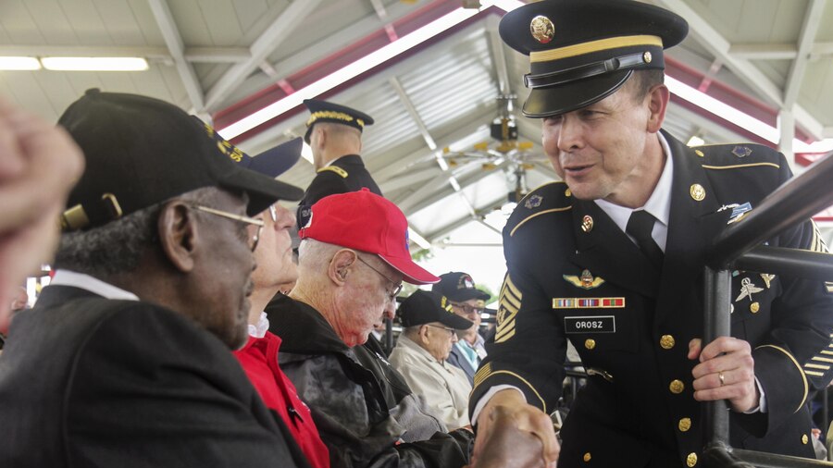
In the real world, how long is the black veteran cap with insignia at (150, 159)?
I'd guess 0.28 meters.

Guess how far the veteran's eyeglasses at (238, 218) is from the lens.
I'd estimate 1.50 meters.

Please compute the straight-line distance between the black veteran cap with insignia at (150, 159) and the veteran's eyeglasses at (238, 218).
Approximately 0.12 meters.

